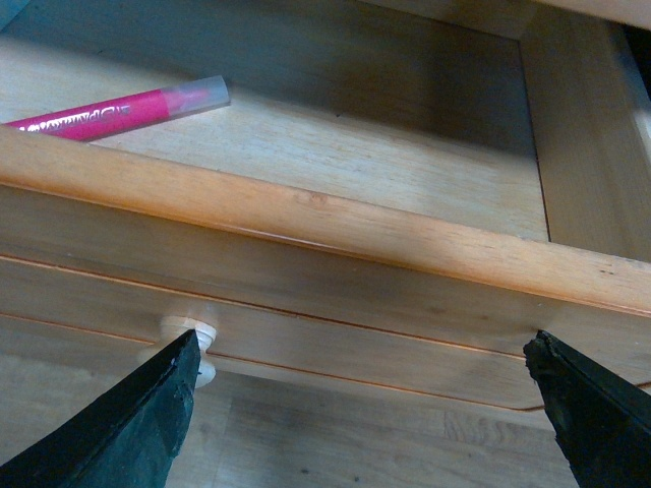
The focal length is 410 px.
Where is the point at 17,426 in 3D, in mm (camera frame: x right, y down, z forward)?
(-302, 174, 394)

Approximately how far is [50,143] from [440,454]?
47.4 centimetres

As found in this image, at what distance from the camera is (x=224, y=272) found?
0.090m

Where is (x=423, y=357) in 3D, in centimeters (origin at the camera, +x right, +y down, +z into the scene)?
(2.8, 3.1, 11.7)

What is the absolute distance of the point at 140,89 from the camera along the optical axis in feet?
0.755

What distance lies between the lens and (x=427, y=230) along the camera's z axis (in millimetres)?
80

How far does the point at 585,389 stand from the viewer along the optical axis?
0.080 meters

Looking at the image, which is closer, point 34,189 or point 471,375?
point 34,189

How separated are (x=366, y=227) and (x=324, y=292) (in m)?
0.020

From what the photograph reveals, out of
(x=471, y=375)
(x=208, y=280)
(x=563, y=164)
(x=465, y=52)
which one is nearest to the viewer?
(x=208, y=280)

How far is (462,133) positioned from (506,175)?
0.128ft

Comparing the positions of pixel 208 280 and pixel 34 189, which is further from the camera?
pixel 208 280

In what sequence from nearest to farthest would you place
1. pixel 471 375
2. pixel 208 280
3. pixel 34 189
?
pixel 34 189
pixel 208 280
pixel 471 375

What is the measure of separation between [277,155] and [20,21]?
0.175 metres

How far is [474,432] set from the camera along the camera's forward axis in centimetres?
46.0

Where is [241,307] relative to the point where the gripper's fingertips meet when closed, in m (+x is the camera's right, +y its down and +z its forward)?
(-0.030, -0.007, 0.005)

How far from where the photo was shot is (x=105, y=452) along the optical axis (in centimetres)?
6.3

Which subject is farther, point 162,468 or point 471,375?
point 471,375

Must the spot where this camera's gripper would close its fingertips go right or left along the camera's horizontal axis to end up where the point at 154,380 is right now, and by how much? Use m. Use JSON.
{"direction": "left", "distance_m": 0.041}

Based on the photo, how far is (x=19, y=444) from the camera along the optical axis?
15.19 inches

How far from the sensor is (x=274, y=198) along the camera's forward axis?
7.8 cm

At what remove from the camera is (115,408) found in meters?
0.071

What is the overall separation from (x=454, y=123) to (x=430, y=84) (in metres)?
0.037

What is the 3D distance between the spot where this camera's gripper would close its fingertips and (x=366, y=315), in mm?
7

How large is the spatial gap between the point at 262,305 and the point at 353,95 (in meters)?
0.198

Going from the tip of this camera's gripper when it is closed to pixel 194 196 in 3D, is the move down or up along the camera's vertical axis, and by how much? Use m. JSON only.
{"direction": "up", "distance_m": 0.032}

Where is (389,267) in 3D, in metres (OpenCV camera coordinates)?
(0.012, 0.004, 0.077)
